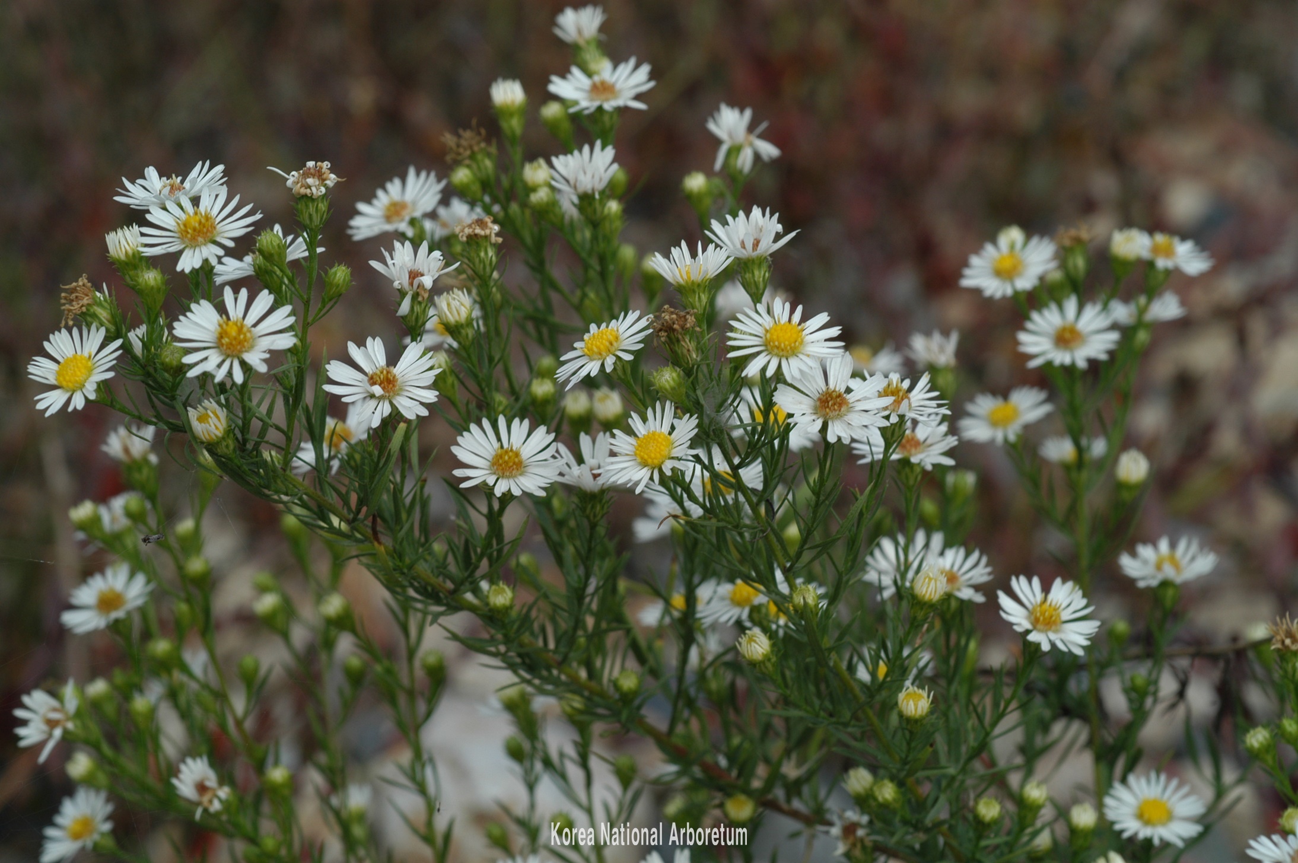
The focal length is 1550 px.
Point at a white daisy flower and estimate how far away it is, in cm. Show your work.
Position in the image: (234, 335)
Endpoints: (182, 347), (292, 319)
Size in the image = √((292 − 182)² + (347 − 319)²) = 114 px
Real size ≈ 1.6 cm
Distance = focal length × real size / size in the image = 1550 × 1.6 / 114 = 21.8 cm
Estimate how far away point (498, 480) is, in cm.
23.8
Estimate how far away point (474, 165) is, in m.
0.284
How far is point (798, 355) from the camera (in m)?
0.227
